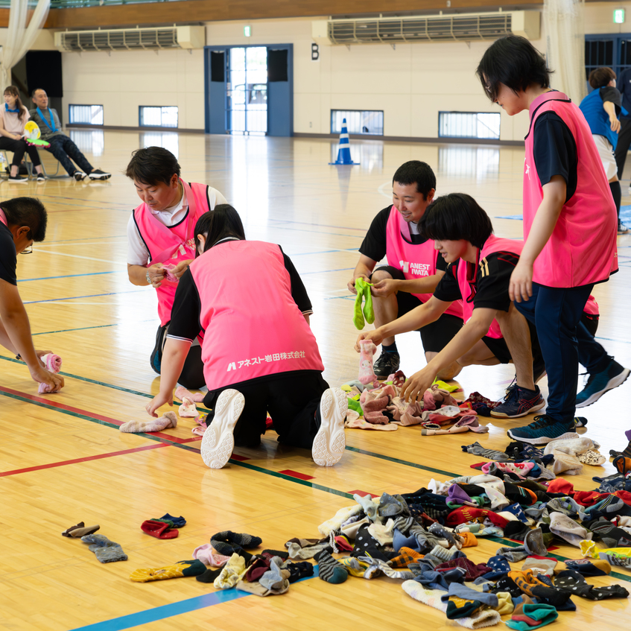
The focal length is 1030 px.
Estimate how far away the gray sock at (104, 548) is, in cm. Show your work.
Edges: (81, 537), (127, 559)
Physical span ~ 13.4 cm
Span in pixels = sqrt((127 - 81)**2 + (559 - 537)**2) = 51 px
Distance = focal length * physical span / span in pixels = 1030 * 13.4 / 51 = 270.6 cm
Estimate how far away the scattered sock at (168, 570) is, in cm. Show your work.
Edges: (129, 575), (206, 567)
Physical span ~ 19.1 cm
Span in pixels = sqrt((206 - 129)**2 + (575 - 567)**2) = 77 px
Distance = focal length * physical span / span in pixels = 1030 * 19.1 / 77 = 255.5 cm
